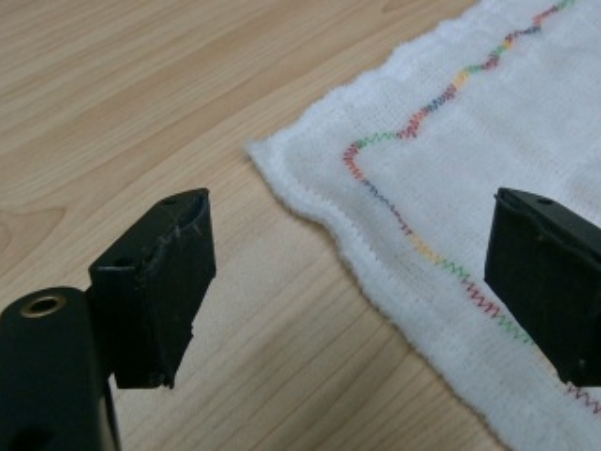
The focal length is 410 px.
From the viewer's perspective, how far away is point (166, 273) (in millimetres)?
79

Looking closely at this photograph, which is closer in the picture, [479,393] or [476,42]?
[479,393]

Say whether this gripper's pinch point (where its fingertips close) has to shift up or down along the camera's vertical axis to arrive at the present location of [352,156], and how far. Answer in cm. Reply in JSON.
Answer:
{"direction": "up", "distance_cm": 2.9}

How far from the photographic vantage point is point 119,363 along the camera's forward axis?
77mm

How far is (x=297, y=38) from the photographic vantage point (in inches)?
7.79

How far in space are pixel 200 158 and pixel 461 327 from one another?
0.12 m

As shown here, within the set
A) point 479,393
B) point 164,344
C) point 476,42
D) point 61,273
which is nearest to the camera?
point 164,344

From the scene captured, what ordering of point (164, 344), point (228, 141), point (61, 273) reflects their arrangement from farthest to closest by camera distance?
point (228, 141) → point (61, 273) → point (164, 344)

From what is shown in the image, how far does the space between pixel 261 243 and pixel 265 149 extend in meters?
0.04

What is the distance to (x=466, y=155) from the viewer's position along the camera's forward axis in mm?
159

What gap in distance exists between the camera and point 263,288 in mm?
138

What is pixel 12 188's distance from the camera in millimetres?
165

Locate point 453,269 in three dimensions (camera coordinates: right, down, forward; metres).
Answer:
(0.052, 0.015, 0.136)

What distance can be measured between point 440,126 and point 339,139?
1.69 inches

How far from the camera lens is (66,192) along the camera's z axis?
16.2cm

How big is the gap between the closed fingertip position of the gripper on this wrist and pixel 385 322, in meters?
0.04

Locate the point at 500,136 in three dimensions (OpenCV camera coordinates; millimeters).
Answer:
(82, -37, 162)

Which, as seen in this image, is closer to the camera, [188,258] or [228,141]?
[188,258]

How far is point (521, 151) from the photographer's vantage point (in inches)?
6.22

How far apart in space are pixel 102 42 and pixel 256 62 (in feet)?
0.26

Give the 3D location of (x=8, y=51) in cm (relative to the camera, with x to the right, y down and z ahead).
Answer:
(-14.2, -8.5, 20.5)

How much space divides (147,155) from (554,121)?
0.555 ft

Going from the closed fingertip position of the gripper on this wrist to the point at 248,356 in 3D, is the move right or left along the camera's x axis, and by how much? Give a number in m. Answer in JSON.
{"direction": "left", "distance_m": 0.032}

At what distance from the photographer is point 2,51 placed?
8.09 inches

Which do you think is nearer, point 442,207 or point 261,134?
point 442,207

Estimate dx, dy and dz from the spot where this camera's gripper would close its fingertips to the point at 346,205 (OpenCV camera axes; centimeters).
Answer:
(0.1, -0.9, 4.0)

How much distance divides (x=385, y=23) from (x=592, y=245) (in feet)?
0.55
